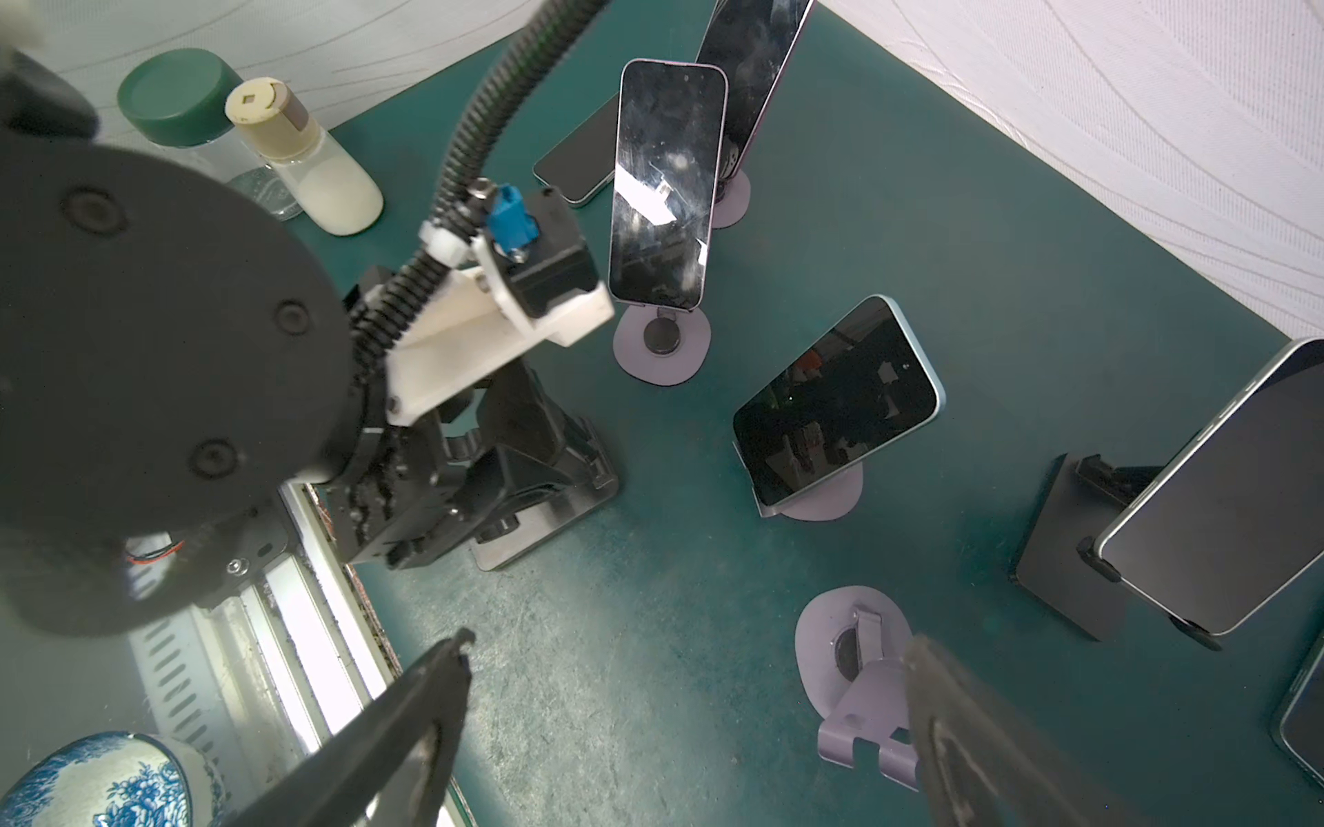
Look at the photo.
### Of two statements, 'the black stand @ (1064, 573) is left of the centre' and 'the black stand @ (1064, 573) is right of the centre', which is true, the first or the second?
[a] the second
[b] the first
[a]

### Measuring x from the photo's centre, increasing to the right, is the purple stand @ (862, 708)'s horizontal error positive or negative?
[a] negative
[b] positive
[b]

